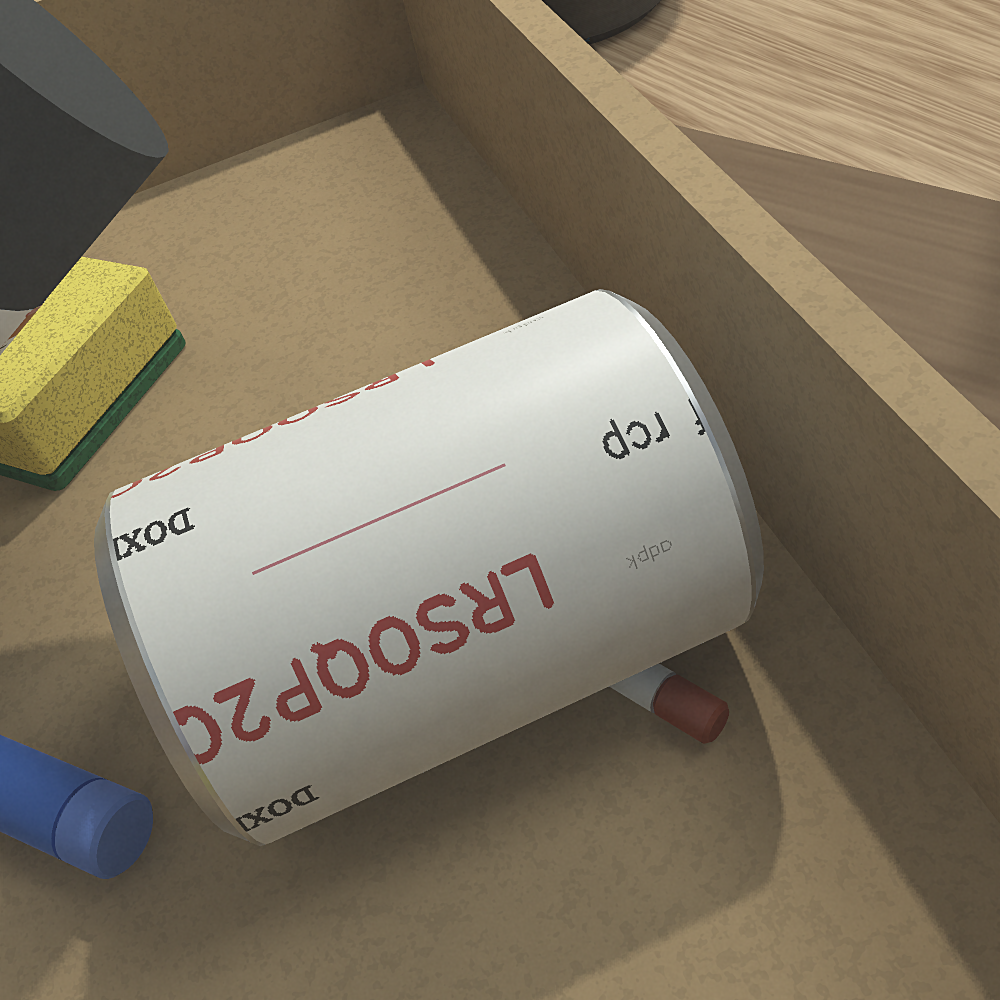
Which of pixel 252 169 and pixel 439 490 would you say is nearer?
pixel 439 490

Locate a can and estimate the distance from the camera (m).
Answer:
(427, 563), 0.183 m

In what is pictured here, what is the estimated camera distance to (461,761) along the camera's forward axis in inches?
9.11

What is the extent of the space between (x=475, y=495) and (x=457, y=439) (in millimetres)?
11

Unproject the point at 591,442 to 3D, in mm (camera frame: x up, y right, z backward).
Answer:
(10, 16, -188)

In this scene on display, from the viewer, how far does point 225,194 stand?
0.390 metres

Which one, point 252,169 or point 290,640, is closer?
point 290,640

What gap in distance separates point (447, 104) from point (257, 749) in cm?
27.8

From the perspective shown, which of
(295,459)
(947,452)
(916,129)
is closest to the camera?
(947,452)

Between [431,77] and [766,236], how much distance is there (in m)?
0.227

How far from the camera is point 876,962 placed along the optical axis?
0.192m

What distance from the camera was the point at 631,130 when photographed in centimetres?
24.2

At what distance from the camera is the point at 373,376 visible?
0.314 m

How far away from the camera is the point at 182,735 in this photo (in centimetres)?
17.8

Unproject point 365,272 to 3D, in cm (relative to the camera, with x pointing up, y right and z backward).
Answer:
(7.2, -4.2, -34.6)

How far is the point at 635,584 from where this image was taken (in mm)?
191

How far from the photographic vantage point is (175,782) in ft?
0.790

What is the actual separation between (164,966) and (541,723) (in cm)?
8.8
